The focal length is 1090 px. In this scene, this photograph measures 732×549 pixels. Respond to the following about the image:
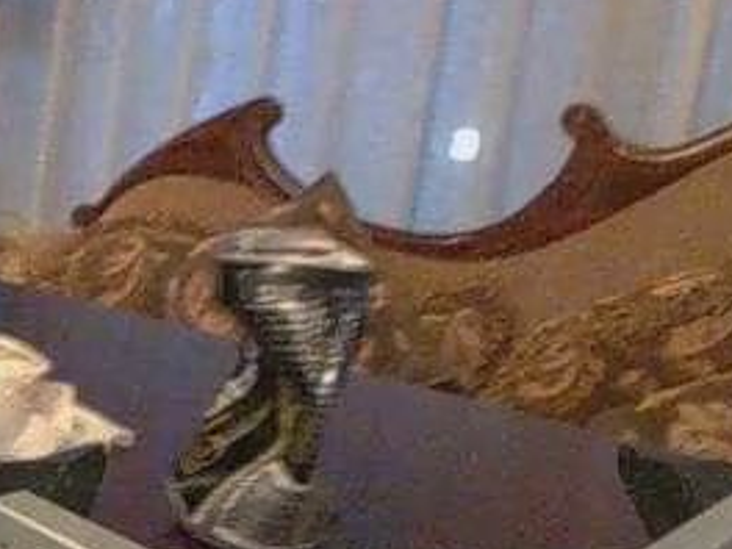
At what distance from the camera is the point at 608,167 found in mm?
1809

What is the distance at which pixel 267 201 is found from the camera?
76.33 inches

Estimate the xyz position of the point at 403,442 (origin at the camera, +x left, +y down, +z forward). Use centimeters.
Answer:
(-1.6, 7.5, 49.4)

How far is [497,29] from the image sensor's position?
97.47 inches

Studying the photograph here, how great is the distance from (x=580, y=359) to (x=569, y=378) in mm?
33

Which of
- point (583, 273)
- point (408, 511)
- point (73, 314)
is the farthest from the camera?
point (583, 273)

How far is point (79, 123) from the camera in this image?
2.761 metres

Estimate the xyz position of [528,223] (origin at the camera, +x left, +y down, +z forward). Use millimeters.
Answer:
(-272, -89, 1847)

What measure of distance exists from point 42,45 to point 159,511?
8.496 ft

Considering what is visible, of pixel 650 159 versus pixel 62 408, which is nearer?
pixel 62 408

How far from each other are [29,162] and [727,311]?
191.9 centimetres

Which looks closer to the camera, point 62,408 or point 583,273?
point 62,408

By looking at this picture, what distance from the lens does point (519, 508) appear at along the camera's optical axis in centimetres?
44.3

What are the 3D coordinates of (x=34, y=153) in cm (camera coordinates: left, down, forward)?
(87.0, -31.8, 279.4)

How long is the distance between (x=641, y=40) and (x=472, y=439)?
203.9cm

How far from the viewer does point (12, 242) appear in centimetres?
177.9

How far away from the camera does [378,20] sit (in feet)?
8.367

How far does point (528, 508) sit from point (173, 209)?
1567 millimetres

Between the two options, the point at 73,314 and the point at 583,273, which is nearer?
the point at 73,314

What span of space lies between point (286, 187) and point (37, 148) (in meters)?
1.119

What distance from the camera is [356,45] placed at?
257.3cm

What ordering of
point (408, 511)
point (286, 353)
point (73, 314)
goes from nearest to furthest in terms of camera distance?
point (286, 353), point (408, 511), point (73, 314)

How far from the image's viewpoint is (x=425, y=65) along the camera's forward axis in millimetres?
2536
